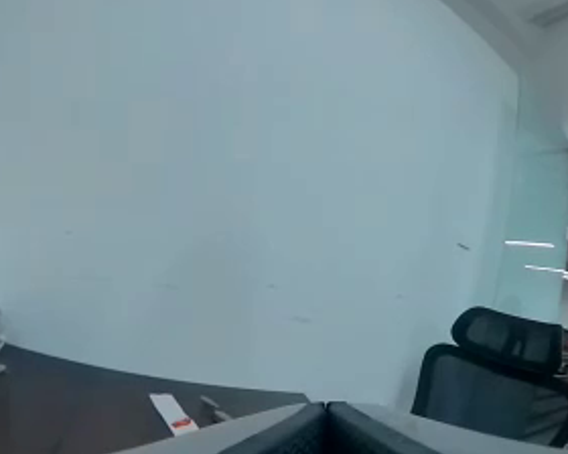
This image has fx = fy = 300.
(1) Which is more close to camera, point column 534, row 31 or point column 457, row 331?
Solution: point column 457, row 331
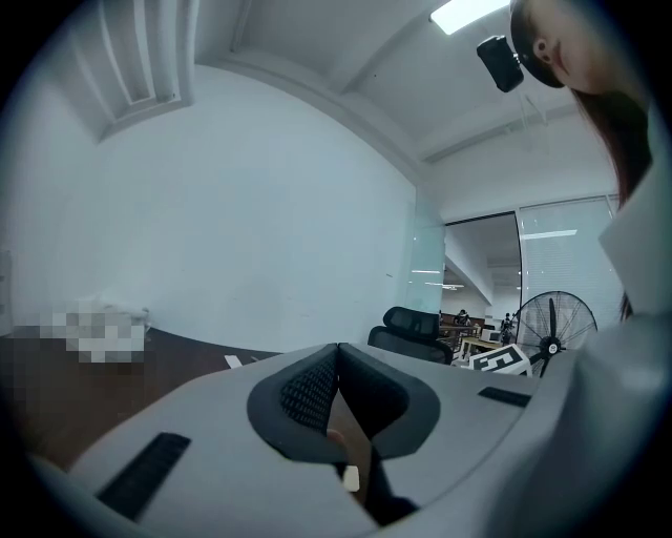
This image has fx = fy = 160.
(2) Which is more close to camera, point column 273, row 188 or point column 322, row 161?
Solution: point column 273, row 188
